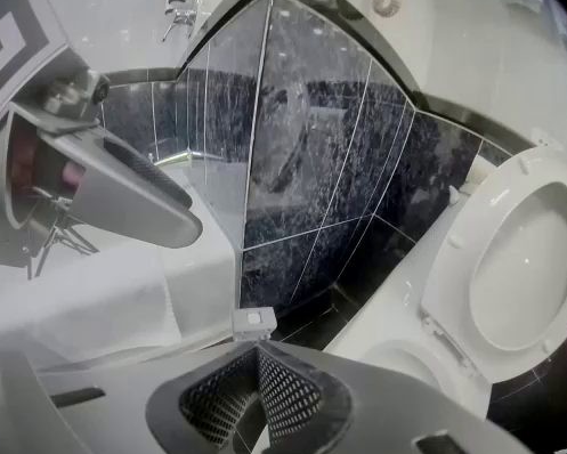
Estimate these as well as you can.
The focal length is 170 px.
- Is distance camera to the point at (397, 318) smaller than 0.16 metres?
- Nope.
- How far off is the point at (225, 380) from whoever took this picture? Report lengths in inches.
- 2.4 inches.
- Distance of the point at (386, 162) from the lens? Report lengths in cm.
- 53.9 centimetres.
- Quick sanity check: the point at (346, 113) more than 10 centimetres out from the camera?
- Yep.
